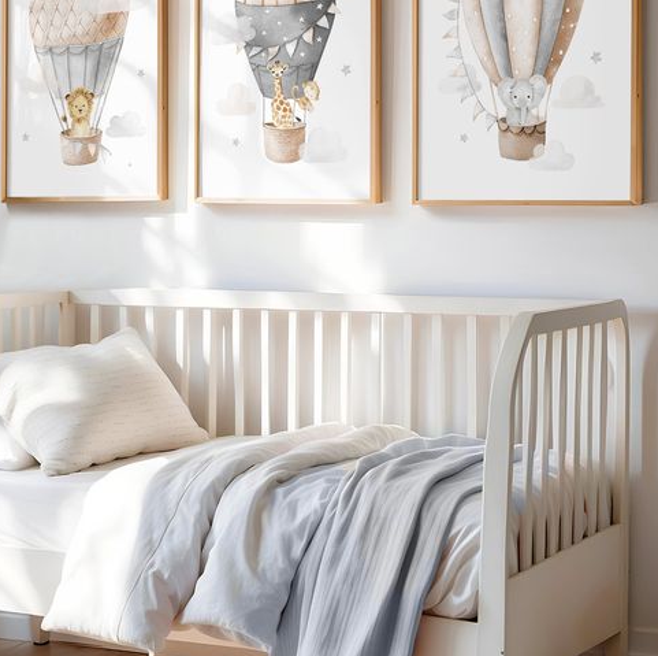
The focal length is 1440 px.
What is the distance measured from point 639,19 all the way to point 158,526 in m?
1.37

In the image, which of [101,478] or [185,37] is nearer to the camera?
[101,478]

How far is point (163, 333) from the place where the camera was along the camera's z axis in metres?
3.37

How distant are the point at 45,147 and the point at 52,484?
98 centimetres

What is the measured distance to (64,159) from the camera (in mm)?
3431

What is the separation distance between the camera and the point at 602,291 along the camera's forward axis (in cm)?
297

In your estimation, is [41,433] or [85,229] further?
[85,229]

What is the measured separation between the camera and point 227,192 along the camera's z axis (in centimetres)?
328

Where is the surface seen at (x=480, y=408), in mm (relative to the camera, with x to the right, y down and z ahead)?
(321, 170, 3075)

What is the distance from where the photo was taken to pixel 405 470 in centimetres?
264

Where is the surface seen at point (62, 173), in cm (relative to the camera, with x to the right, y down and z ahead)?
(-64, -37, 344)

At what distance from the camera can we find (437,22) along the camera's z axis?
3058 mm

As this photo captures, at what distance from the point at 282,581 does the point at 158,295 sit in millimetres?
983

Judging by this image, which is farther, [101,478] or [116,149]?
[116,149]

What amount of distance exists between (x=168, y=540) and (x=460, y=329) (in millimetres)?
844

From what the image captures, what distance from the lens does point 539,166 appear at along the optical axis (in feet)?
9.81

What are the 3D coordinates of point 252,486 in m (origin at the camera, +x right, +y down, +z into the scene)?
(-0.14, 0.28, 2.60)

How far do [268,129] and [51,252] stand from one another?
660mm

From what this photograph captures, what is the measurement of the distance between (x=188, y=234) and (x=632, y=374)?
1.07m

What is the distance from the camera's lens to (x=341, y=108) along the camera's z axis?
3155 millimetres

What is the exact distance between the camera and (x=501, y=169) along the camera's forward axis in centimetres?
302
